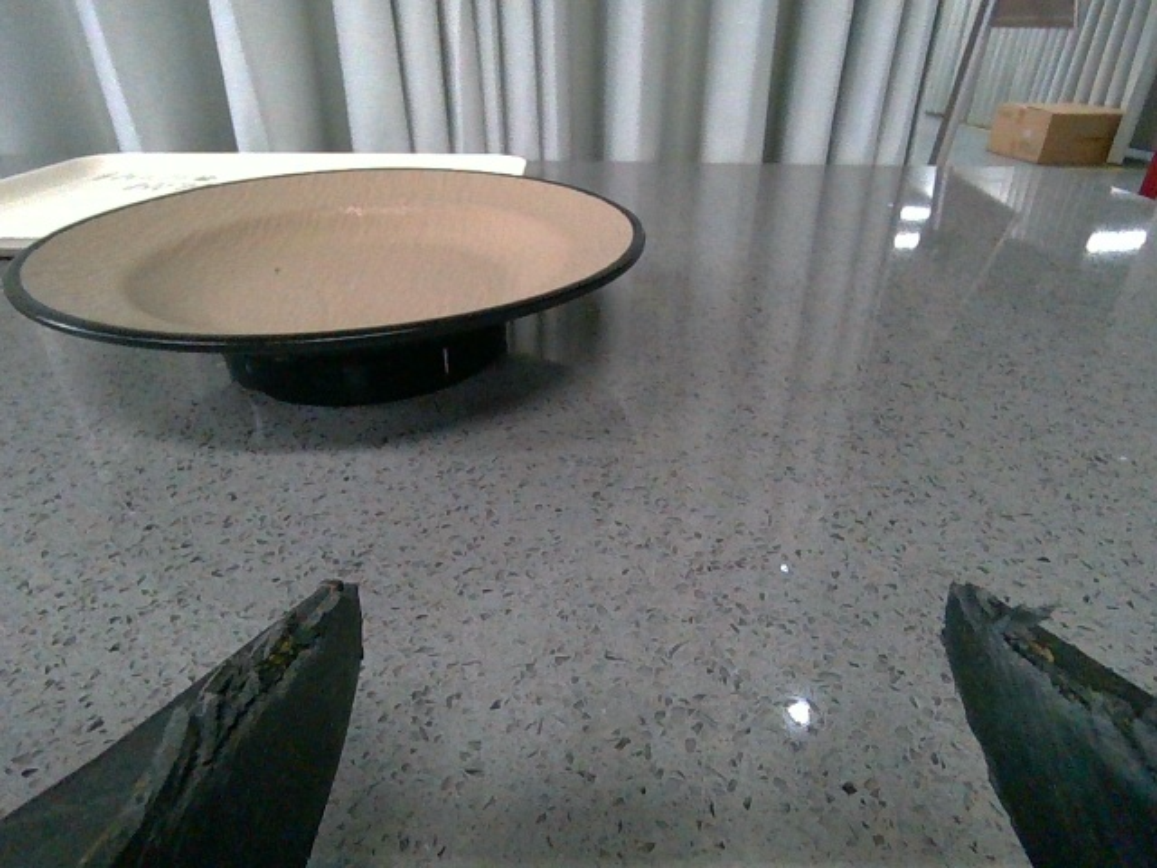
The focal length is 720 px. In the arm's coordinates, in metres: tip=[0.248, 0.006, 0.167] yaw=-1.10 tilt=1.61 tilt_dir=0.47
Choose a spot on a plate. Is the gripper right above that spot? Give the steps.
Plate: pixel (380, 270)
Where the gripper would land: (632, 828)
Error right in the image: about -0.099 m
Error up in the image: about 0.244 m
Image right, in the arm's axes = (cos(yaw), sin(yaw)) = (cos(-1.10), sin(-1.10)) = (0.454, -0.891)
Image up, in the arm's axes = (-sin(yaw), cos(yaw)) = (0.891, 0.454)
Move = error right * image right + error up * image up = -0.099 * (0.454, -0.891) + 0.244 * (0.891, 0.454) = (0.172, 0.199) m
Goal = tip + move = (0.248, 0.006) + (0.172, 0.199) = (0.420, 0.205) m
Length of the move = sqrt(0.172^2 + 0.199^2) = 0.263 m
Lined up (within 0.02 m)? 0.263 >= 0.02, so no
